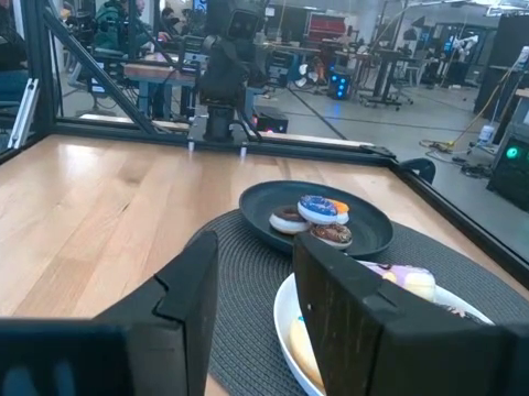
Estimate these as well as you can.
### Report the white plate near <287, 307>'s offset above or below the gripper's aim line in the gripper frame. Answer in a sentence.
The tool-frame vertical offset from the gripper line to the white plate near <287, 307> comes out to 14.2 cm down.

### how far do I still have to push forward to be even with the white plate near <287, 307>
Answer in a sentence.
Along the gripper's pointing direction, the white plate near <287, 307> lies ahead of the fingertips by 16.3 cm.

### Still short of the black plate near <271, 194> after the jaws advance 24 cm straight ahead?
yes

### How far is the donut near <287, 220> from the end of the gripper fingers? Answer in a sentence.
The gap between the jaw tips and the donut near <287, 220> is about 33.2 cm.

### Left or right of the gripper: the black plate near <271, 194>? Answer in a sentence.
To bring the tool in line with the black plate near <271, 194>, nudge it right.

### How far to the side of the end effector does the white plate near <287, 307> lie? Answer in a sentence.
Lining my fingers up with the white plate near <287, 307> takes a sideways move of 4.8 cm to the right.

